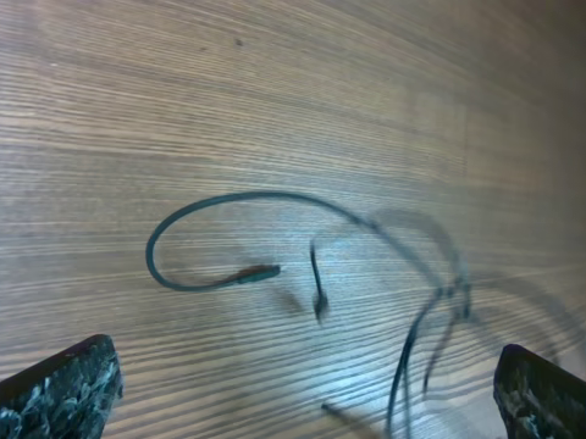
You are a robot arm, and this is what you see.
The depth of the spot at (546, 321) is 58.6 cm.
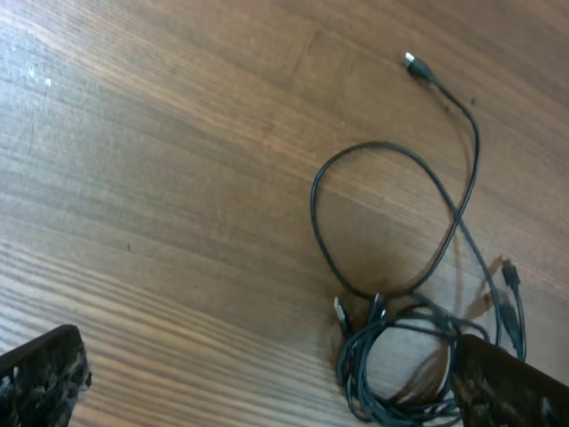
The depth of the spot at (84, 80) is 24.4 cm.
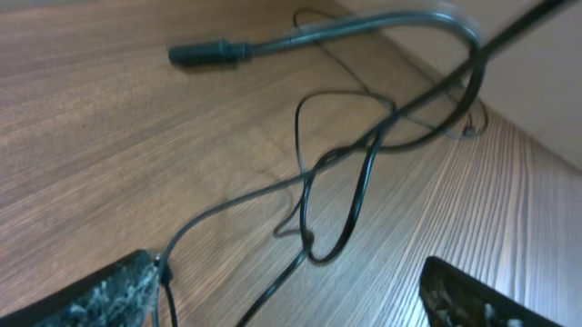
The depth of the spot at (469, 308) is 7.1 cm.
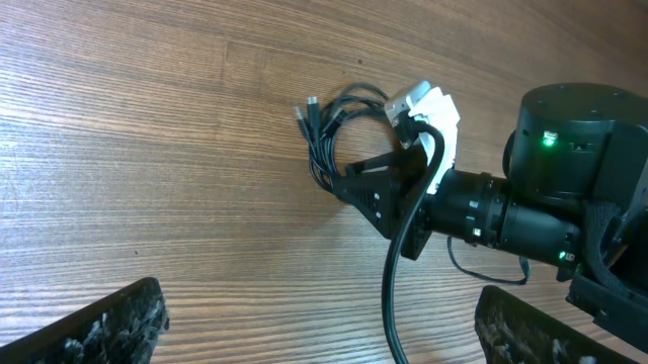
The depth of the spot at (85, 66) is 25.7 cm.
